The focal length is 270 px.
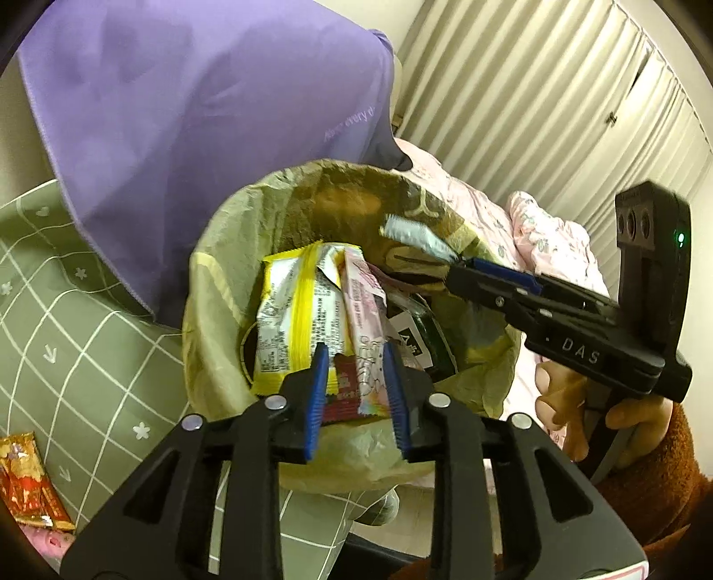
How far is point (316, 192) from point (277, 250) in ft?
0.191

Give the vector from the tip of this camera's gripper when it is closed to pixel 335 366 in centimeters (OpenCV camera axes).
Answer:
(-0.9, 0.9, 1.4)

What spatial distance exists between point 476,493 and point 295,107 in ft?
1.318

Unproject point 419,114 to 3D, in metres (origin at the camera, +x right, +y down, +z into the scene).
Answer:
(0.442, -1.141, 1.541)

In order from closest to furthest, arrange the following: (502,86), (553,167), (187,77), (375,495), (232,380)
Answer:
(232,380), (187,77), (375,495), (502,86), (553,167)

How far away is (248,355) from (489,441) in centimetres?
15.7

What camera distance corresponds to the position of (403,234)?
0.173 meters

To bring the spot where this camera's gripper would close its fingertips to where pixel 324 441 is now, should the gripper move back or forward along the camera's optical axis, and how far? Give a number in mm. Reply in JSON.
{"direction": "back", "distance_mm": 24}

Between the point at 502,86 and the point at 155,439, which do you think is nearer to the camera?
the point at 155,439

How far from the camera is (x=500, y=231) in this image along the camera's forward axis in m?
1.221

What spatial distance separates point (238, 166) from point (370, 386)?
25.0cm

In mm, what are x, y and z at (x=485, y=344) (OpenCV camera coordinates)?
(95, 43, 179)

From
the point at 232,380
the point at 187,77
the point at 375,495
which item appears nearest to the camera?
the point at 232,380

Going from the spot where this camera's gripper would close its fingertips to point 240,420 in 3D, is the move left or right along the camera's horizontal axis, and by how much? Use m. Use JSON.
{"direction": "left", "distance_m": 0.033}

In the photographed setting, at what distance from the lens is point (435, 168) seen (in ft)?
3.917

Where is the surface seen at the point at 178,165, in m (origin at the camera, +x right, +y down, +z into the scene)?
(-0.144, -0.098, 0.176)

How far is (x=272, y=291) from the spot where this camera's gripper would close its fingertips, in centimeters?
8.5

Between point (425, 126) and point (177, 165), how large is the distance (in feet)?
6.012

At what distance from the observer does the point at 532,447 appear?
5.2 cm

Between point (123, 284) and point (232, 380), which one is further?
point (123, 284)

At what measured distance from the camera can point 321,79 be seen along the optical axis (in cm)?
33.6

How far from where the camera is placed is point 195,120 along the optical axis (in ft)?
0.549

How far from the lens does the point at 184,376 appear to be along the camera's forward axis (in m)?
0.175

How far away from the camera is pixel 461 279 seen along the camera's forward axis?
15.8 cm

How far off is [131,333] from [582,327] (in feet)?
0.970

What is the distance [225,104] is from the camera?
0.189 metres

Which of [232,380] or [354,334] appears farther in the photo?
[354,334]
